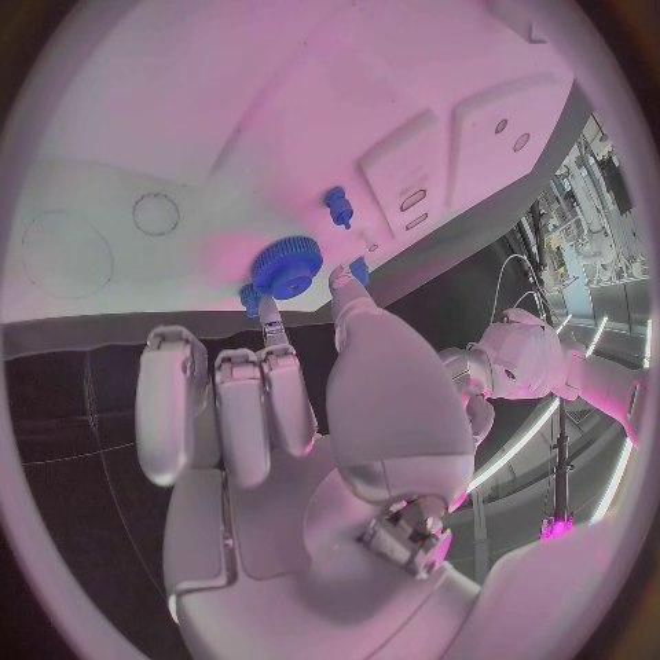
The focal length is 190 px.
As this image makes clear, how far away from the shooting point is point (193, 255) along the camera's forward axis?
0.314 feet

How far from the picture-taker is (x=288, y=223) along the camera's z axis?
4.51 inches

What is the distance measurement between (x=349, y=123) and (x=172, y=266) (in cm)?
12.1

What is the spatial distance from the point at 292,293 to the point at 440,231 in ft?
0.729

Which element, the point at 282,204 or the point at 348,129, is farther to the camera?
the point at 282,204

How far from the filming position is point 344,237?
0.158 metres

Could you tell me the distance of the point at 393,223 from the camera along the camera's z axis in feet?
0.489

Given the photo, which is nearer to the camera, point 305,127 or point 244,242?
point 305,127

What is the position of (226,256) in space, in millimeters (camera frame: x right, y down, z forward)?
(-67, -40, 114)

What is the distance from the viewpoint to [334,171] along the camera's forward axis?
0.091 m

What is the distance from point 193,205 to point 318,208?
2.99 inches

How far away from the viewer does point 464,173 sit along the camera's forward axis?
10.6 cm

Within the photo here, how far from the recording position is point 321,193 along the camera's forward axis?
102mm

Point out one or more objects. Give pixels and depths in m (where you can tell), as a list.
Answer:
- board (208, 124)
- gear (286, 266): 0.133 m

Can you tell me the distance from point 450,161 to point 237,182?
14.3 cm

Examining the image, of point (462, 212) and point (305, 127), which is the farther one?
point (462, 212)

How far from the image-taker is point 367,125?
0.227ft

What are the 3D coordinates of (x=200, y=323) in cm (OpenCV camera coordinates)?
(-13.8, -0.5, 17.9)
